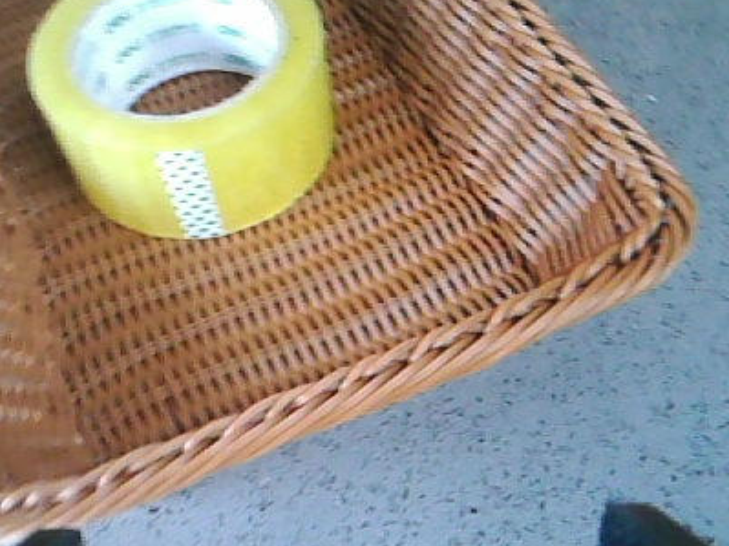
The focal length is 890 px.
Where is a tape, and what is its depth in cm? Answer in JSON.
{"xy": [167, 15], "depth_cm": 36.9}
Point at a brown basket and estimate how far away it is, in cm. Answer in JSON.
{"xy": [81, 366], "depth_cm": 32.3}
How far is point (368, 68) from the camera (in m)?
0.395
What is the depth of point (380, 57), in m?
0.396
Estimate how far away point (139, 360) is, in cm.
32.2
